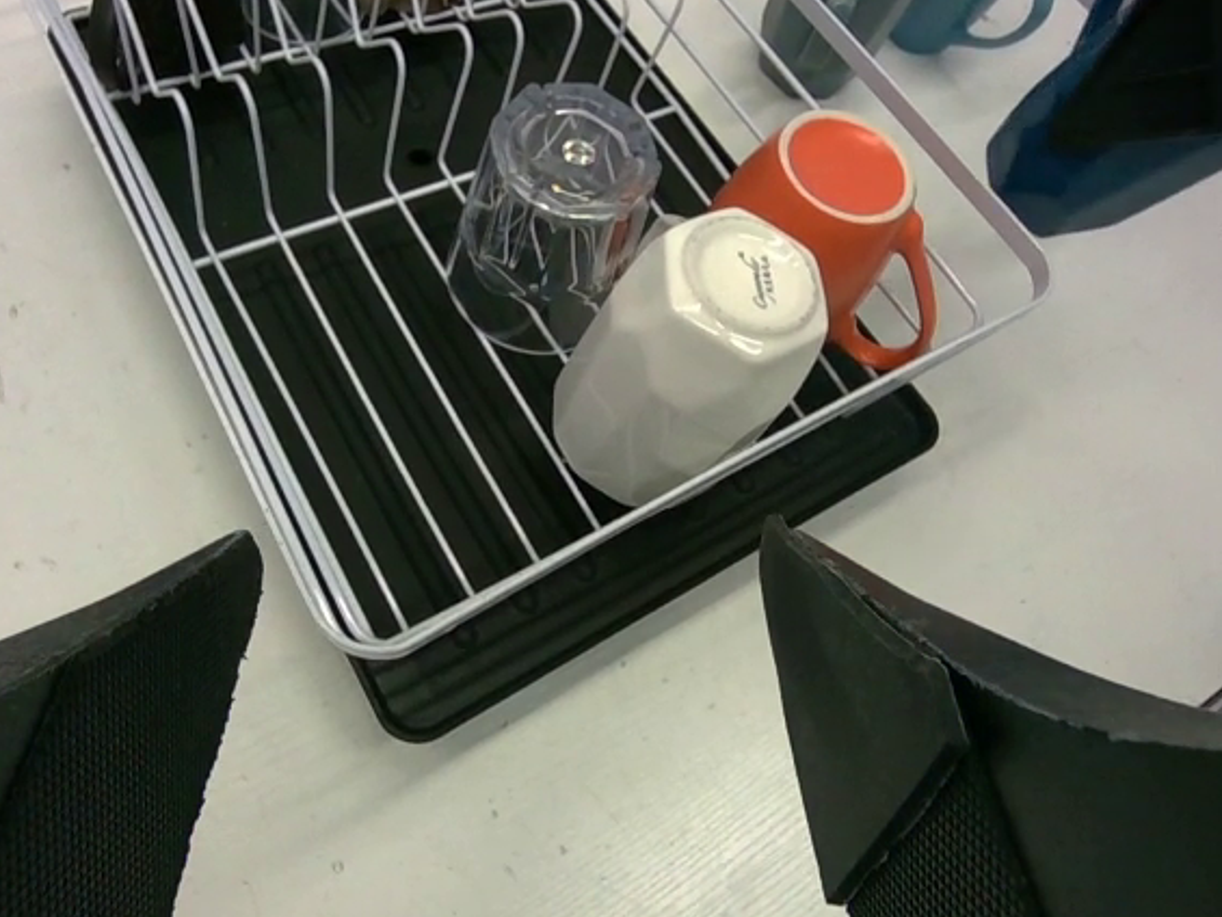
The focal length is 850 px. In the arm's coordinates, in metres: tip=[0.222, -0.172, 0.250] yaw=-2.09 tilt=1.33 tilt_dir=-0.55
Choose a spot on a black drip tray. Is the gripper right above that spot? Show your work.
Black drip tray: at (435, 688)
Going straight down, the gripper lands at: (454, 763)
Error right in the image ~ -0.010 m
Error up in the image ~ 0.024 m
Image right, in the arm's axes = (cos(yaw), sin(yaw)) = (cos(-2.09), sin(-2.09)) = (-0.496, -0.868)
Image up, in the arm's axes = (-sin(yaw), cos(yaw)) = (0.868, -0.496)
Move = error right * image right + error up * image up = -0.010 * (-0.496, -0.868) + 0.024 * (0.868, -0.496) = (0.026, -0.003) m
Goal = tip + move = (0.222, -0.172) + (0.026, -0.003) = (0.248, -0.175) m
Distance to move = sqrt(0.026**2 + (-0.003)**2) = 0.026 m
Lined up (within 0.02 m)? 0.026 >= 0.02, so no
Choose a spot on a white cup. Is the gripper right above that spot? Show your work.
White cup: at (704, 342)
Going straight down, the gripper lands at: (454, 763)
Error right in the image ~ 0.068 m
Error up in the image ~ 0.109 m
Image right, in the arm's axes = (cos(yaw), sin(yaw)) = (cos(-2.09), sin(-2.09)) = (-0.496, -0.868)
Image up, in the arm's axes = (-sin(yaw), cos(yaw)) = (0.868, -0.496)
Move = error right * image right + error up * image up = 0.068 * (-0.496, -0.868) + 0.109 * (0.868, -0.496) = (0.061, -0.113) m
Goal = tip + move = (0.222, -0.172) + (0.061, -0.113) = (0.283, -0.285) m
Distance to move = sqrt(0.061**2 + (-0.113)**2) = 0.128 m
Lined up (within 0.02 m)? 0.128 >= 0.02, so no
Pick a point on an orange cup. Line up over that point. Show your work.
Orange cup: at (829, 178)
Going straight down, the gripper lands at: (454, 763)
Error right in the image ~ 0.126 m
Error up in the image ~ 0.192 m
Image right, in the arm's axes = (cos(yaw), sin(yaw)) = (cos(-2.09), sin(-2.09)) = (-0.496, -0.868)
Image up, in the arm's axes = (-sin(yaw), cos(yaw)) = (0.868, -0.496)
Move = error right * image right + error up * image up = 0.126 * (-0.496, -0.868) + 0.192 * (0.868, -0.496) = (0.104, -0.205) m
Goal = tip + move = (0.222, -0.172) + (0.104, -0.205) = (0.326, -0.377) m
Distance to move = sqrt(0.104**2 + (-0.205)**2) = 0.230 m
Already lined up (within 0.02 m)? 0.230 >= 0.02, so no
